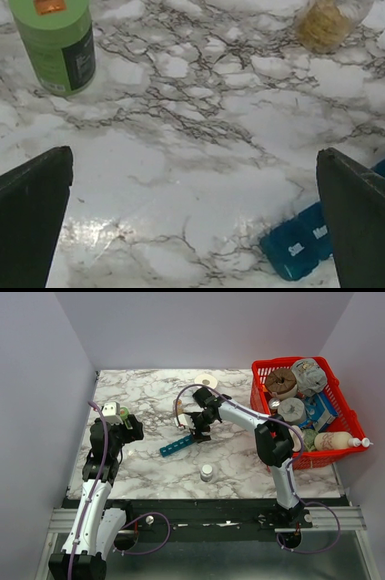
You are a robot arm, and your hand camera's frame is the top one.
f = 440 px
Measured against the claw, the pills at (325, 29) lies right.
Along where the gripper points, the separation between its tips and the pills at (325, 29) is 0.22 meters.
